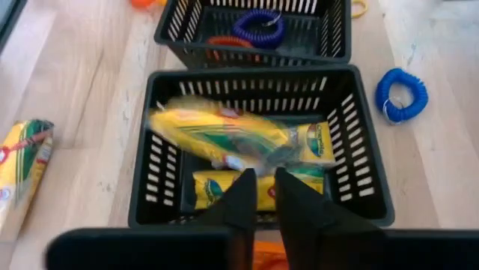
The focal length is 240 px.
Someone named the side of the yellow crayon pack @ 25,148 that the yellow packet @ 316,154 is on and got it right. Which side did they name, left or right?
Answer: Right
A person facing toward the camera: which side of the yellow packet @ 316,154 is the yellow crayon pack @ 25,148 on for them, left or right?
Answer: Right
